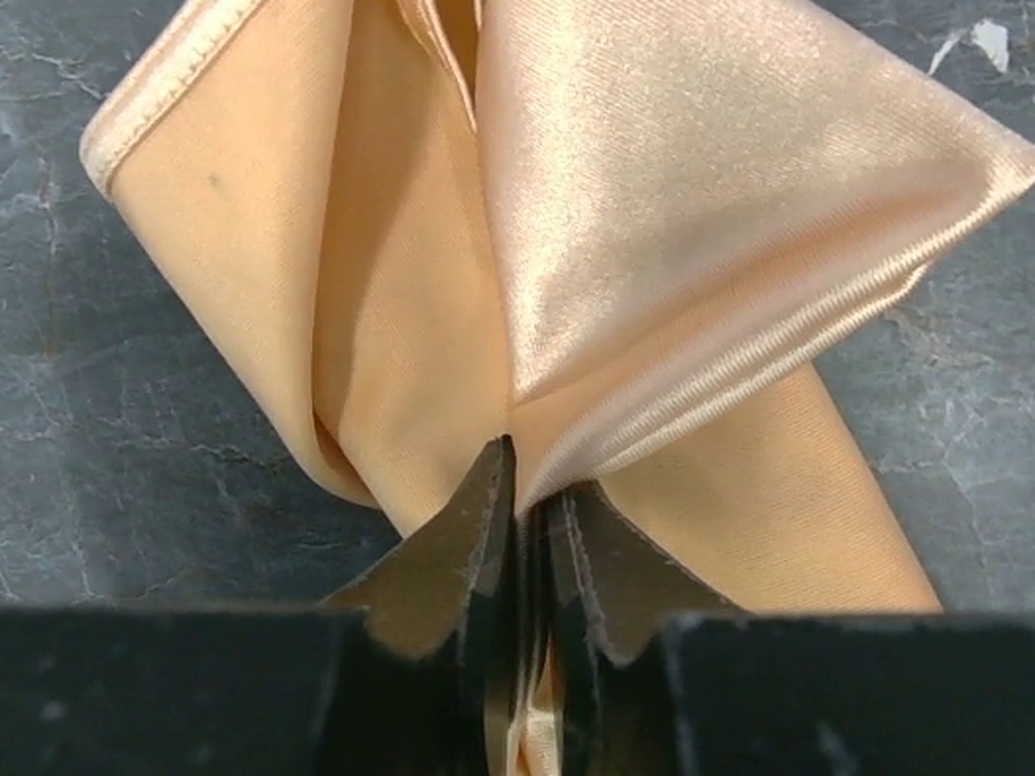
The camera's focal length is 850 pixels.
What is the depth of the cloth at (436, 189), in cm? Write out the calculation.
Physical size: about 13.3 cm
Endpoints: (105, 107), (890, 303)
Size in pixels = sqrt((890 - 105)^2 + (303 - 107)^2) = 809 px
Depth = focal length * physical size / size in pixels = 850 * 13.3 / 809 = 14.0 cm
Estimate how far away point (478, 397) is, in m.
0.149
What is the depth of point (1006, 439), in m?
0.139
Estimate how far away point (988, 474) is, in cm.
14.1
